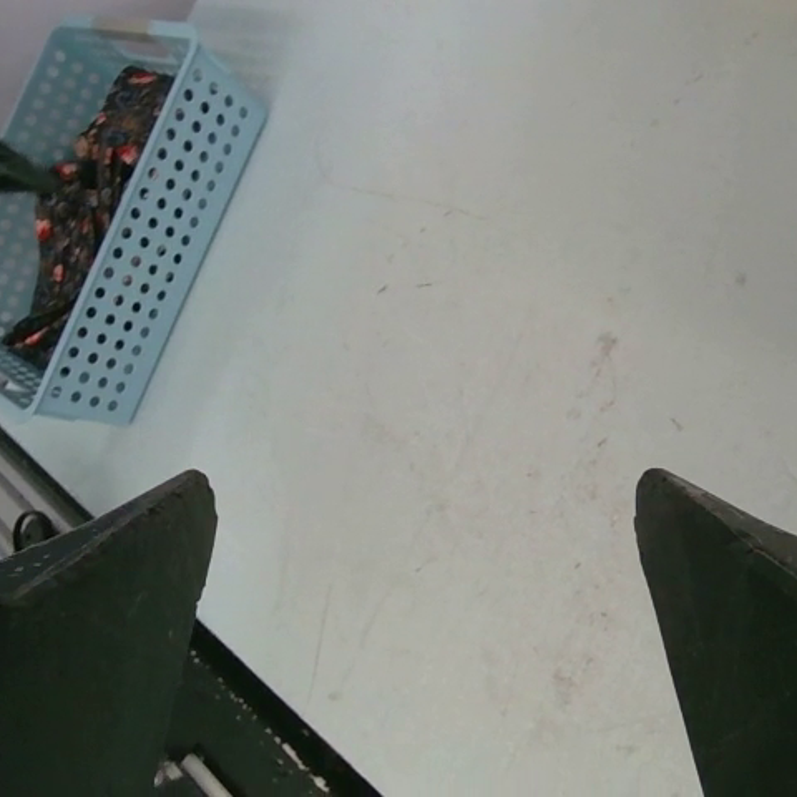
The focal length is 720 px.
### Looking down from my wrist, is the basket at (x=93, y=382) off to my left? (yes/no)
Yes.

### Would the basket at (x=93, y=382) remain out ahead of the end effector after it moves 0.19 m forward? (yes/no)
Yes.

